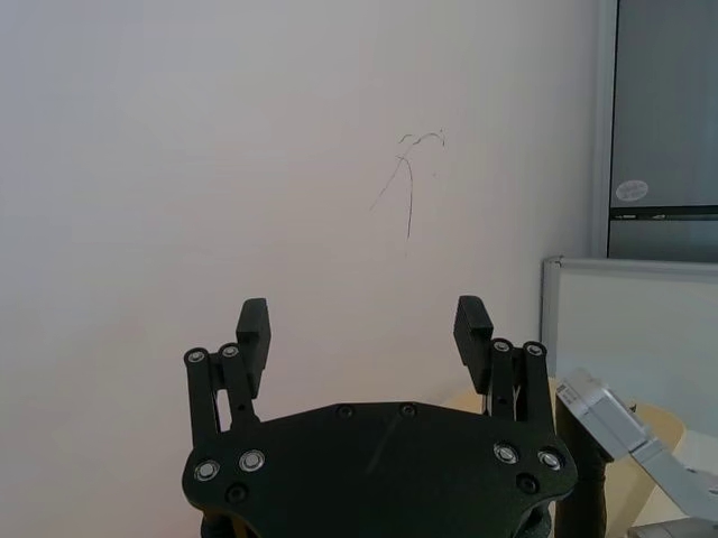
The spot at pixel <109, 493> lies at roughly 0.348 meters from the camera.
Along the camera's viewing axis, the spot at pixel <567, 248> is 1.010 meters out.
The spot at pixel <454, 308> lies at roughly 0.700 meters from the camera.
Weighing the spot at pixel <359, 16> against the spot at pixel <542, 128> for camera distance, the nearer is the spot at pixel <359, 16>.
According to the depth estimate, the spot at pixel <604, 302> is 0.847 meters from the camera.
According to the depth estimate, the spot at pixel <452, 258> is 0.679 meters from the camera.
